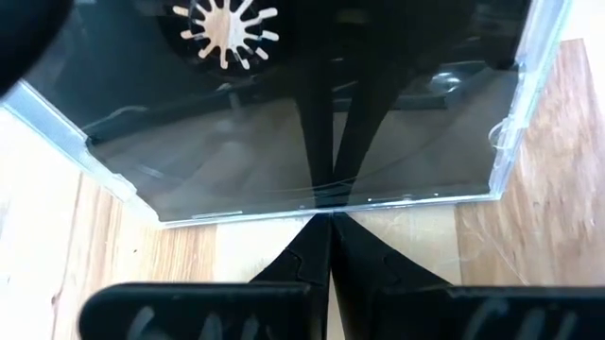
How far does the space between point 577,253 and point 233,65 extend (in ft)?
0.353

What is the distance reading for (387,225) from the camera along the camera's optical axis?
102 millimetres

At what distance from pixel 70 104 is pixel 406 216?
104 mm

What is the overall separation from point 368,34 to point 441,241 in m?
0.068

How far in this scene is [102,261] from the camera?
127mm

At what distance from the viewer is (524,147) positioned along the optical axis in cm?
9.6

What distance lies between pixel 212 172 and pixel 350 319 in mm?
59

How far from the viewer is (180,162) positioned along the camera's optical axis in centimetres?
9.4

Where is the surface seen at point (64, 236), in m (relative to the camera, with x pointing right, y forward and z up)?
(-0.107, 0.135, -0.029)

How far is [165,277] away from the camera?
11.6cm

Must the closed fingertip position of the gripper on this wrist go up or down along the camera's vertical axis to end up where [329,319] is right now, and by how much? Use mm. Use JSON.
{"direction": "down", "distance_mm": 30}

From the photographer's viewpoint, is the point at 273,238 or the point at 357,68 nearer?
the point at 357,68

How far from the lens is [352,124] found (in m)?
0.080

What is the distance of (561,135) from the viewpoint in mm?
94

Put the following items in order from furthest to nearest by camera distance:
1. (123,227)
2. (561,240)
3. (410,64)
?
1. (123,227)
2. (561,240)
3. (410,64)

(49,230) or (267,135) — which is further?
(49,230)

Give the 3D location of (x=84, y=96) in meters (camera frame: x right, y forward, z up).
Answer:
(-0.058, 0.079, 0.020)

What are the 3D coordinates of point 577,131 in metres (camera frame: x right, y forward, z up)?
(0.084, 0.093, 0.013)

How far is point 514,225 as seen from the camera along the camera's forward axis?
0.092 metres

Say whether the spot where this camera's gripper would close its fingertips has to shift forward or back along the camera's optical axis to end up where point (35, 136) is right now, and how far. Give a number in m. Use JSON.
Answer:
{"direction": "forward", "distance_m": 0.042}

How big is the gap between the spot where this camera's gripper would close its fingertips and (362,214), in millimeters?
12

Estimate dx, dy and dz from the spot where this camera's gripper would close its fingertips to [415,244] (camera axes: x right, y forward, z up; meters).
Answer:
(0.025, -0.011, -0.004)

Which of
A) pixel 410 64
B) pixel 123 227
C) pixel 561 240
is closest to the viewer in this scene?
pixel 410 64

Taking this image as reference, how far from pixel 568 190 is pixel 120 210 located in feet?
0.533

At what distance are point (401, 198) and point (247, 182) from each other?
0.166 ft

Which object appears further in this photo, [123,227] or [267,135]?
[123,227]

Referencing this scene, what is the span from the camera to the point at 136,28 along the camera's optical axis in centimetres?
6.5
